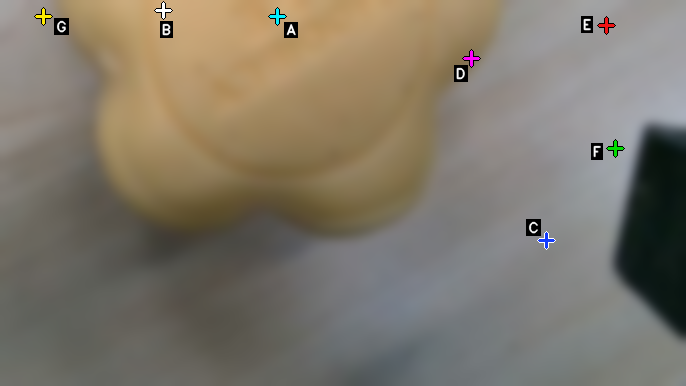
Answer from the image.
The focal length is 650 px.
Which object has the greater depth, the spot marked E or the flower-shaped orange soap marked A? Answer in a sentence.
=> Between the spot marked E and the flower-shaped orange soap marked A, the greater distance from the camera belongs to the spot marked E.
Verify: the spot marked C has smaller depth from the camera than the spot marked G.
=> Nope
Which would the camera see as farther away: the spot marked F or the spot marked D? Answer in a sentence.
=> Between the spot marked F and the spot marked D, the more distant from the lens is the spot marked F.
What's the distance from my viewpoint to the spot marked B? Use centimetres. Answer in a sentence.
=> The image puts the spot marked B at a depth of 8.0 cm.
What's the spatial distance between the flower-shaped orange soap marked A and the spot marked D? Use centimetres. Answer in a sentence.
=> A straight line from the flower-shaped orange soap marked A to the spot marked D would be 3.0 cm long.
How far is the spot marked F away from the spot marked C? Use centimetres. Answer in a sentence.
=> The direct distance between the spot marked F and the spot marked C works out to 2.3 cm.
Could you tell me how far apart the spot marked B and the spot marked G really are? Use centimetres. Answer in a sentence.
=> The direct distance between the spot marked B and the spot marked G works out to 4.0 cm.
